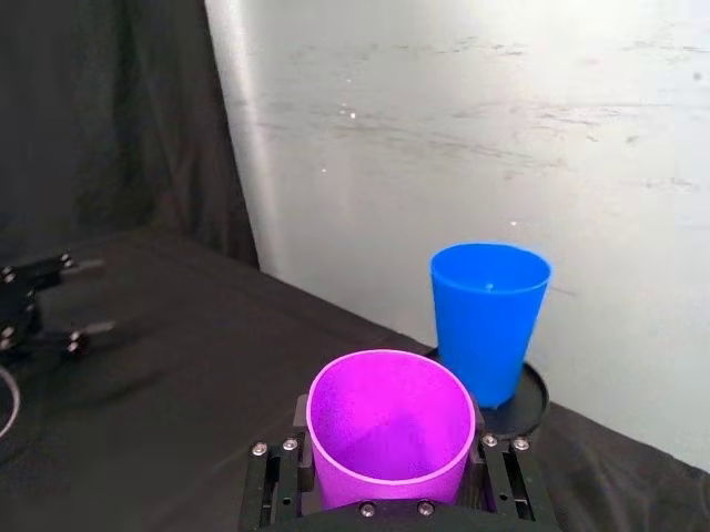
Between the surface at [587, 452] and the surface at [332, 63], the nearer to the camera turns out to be the surface at [587, 452].
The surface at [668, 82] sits 47.4 cm from the camera.
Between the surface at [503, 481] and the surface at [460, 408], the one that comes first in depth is the surface at [503, 481].
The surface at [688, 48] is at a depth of 45.3 cm.
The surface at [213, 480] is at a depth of 32.4 cm.
